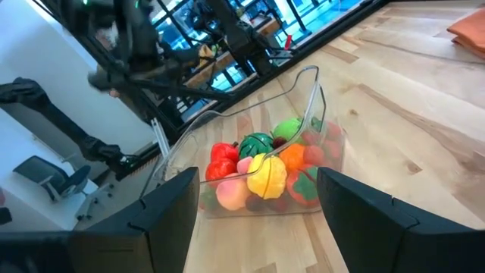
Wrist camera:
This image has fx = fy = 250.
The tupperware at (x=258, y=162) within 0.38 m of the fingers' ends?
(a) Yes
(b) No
(a) Yes
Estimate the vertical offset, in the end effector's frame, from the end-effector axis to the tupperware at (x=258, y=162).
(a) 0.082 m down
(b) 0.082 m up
(a) 0.082 m down
